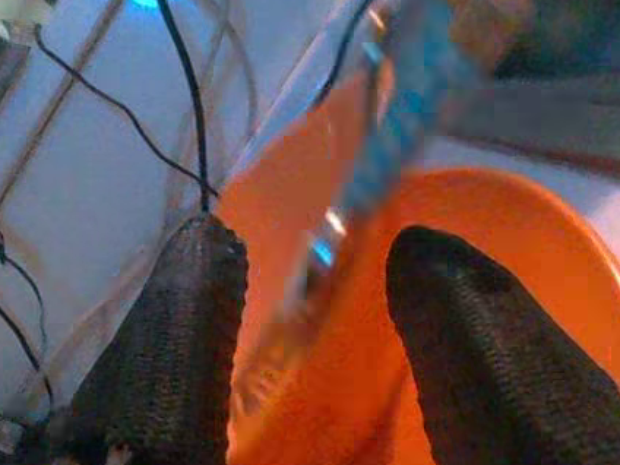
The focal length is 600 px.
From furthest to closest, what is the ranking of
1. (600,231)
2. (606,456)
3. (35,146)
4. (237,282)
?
(35,146)
(600,231)
(237,282)
(606,456)

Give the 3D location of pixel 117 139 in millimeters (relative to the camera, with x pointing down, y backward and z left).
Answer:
(-78, -487, 163)

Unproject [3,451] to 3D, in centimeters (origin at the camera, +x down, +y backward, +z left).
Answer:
(18.8, -49.7, 26.3)

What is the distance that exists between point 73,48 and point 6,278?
212 mm

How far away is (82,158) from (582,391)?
0.482 metres

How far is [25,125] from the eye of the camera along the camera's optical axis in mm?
462

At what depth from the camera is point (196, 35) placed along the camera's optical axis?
0.482 metres

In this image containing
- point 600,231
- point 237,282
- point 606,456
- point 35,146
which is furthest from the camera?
point 35,146

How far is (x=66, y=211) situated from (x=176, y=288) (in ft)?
1.534

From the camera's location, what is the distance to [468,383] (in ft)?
0.231

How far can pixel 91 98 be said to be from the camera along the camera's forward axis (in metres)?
0.471

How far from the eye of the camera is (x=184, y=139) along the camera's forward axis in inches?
19.62

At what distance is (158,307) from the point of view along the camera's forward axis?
0.073 m

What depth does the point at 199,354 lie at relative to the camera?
6.6 centimetres

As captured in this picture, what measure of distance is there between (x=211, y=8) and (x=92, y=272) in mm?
254

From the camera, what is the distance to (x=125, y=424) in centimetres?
5.9

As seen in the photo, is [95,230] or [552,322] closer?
[552,322]

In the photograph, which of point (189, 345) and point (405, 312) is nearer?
point (189, 345)

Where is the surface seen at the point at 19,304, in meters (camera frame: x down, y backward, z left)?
(0.066, -0.521, 0.263)

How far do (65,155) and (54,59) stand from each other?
0.263 feet

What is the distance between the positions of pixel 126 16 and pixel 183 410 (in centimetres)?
46.0

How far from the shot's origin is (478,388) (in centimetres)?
6.9
